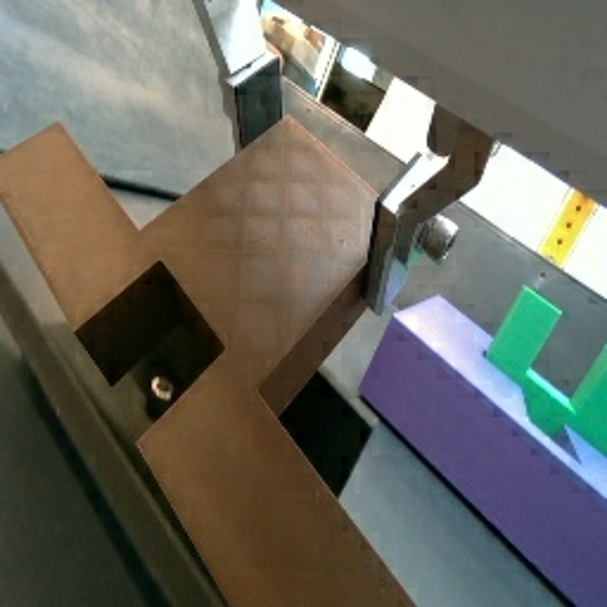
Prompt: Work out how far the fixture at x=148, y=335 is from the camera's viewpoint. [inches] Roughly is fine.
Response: 5 in

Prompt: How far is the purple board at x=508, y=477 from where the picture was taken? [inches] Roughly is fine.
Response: 9 in

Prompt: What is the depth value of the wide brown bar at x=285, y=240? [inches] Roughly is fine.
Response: 5 in

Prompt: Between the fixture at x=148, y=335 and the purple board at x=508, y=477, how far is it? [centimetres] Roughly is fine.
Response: 22 cm

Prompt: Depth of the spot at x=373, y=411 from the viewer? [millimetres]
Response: 266 mm

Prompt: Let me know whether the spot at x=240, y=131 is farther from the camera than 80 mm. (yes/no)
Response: yes

